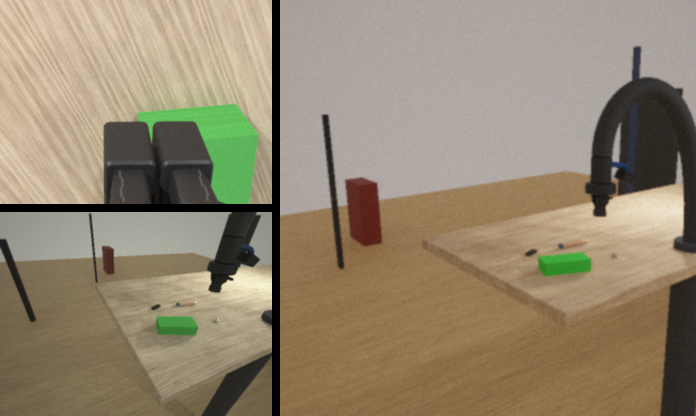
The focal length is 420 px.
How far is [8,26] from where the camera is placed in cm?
18.3

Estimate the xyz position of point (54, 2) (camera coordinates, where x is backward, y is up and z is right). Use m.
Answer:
(-0.181, 0.043, -0.036)

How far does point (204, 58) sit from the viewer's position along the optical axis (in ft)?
0.672

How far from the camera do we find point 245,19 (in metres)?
0.198

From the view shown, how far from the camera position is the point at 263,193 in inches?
9.94

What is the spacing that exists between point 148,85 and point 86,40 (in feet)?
0.126

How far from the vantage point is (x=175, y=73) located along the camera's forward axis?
0.206 m

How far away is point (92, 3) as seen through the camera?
0.603 feet

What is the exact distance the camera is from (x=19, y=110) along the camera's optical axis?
0.667 feet

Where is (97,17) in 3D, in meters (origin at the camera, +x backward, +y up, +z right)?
(-0.187, 0.038, -0.017)

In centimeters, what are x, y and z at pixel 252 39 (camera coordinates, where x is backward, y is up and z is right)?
(-20.3, 3.0, 5.5)

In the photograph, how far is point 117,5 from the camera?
18.6 centimetres

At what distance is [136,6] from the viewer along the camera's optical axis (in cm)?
18.7
